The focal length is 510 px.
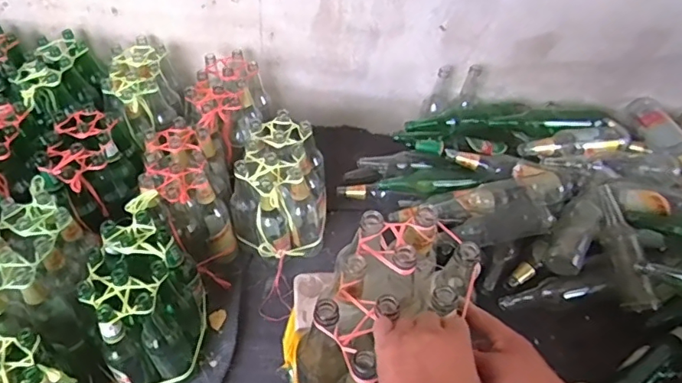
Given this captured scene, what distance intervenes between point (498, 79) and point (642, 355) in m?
0.711

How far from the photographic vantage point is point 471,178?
1.324 metres

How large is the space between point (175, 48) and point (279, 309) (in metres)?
0.750

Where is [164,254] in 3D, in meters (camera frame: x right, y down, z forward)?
(-0.317, 0.112, 0.880)

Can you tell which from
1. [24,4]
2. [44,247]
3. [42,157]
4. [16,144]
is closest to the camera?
[44,247]

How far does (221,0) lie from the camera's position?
3.993 ft

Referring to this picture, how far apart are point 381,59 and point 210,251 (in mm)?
645

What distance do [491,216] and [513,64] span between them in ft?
1.435

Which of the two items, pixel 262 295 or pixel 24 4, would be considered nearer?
pixel 262 295

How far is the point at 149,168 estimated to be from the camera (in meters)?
1.034

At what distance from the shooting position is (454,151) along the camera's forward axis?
50.18 inches

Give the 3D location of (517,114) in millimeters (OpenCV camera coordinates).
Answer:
(441, -197, 1367)

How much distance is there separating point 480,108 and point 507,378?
0.890 m

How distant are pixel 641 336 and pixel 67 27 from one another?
1.564 m

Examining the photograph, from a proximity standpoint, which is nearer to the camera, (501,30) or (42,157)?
(42,157)

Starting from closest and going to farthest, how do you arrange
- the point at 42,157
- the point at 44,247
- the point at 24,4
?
1. the point at 44,247
2. the point at 42,157
3. the point at 24,4

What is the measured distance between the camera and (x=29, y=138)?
1168mm

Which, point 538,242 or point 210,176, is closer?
point 210,176

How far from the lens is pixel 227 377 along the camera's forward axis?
1002 millimetres

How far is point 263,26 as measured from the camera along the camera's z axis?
1.274m

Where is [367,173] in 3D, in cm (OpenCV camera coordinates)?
(6.4, -4.5, 132.8)

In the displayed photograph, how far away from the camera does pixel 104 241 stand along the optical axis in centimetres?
88.9

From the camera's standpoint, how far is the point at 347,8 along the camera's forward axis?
1.197 metres
